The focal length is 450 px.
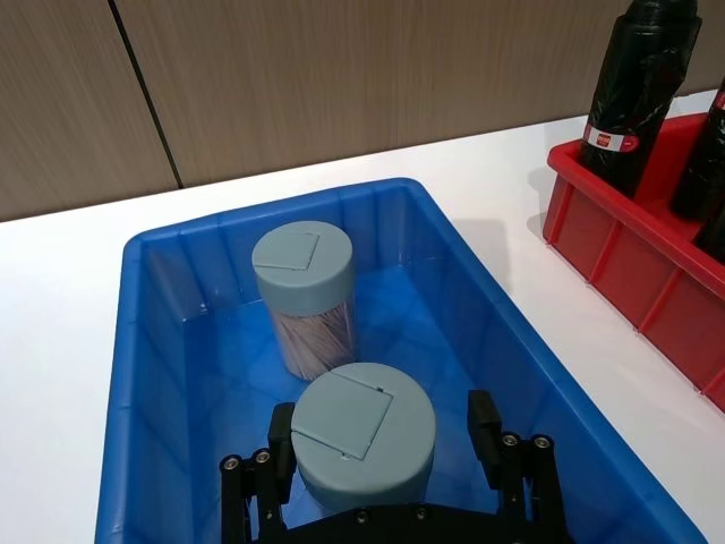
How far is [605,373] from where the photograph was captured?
0.264 meters

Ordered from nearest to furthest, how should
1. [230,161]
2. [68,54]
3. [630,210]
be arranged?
[630,210]
[68,54]
[230,161]

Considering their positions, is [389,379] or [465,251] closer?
[389,379]

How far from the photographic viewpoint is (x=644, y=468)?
150 millimetres

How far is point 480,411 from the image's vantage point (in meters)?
0.169

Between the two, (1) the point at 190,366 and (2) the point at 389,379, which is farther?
(1) the point at 190,366

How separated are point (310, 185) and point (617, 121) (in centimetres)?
26.1

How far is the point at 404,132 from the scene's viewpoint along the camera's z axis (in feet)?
1.525

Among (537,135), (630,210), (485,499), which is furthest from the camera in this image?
(537,135)

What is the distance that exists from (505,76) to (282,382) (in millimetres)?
380

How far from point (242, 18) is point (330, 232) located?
0.233m

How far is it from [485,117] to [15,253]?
0.460 metres

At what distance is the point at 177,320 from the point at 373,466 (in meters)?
0.180

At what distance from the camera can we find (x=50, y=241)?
0.374 metres

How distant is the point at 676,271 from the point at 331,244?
0.187 meters

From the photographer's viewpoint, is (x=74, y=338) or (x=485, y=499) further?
(x=74, y=338)

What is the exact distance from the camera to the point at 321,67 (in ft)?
1.301

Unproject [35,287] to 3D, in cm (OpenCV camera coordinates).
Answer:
(-24.9, 1.6, 33.4)

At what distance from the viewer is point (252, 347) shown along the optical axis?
0.914ft

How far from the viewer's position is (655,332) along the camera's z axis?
0.270 m

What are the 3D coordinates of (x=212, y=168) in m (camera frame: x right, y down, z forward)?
(-0.146, -0.094, 0.427)

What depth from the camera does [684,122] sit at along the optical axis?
1.096ft

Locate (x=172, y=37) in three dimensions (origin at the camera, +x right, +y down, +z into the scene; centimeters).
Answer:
(-15.1, -17.9, 34.7)
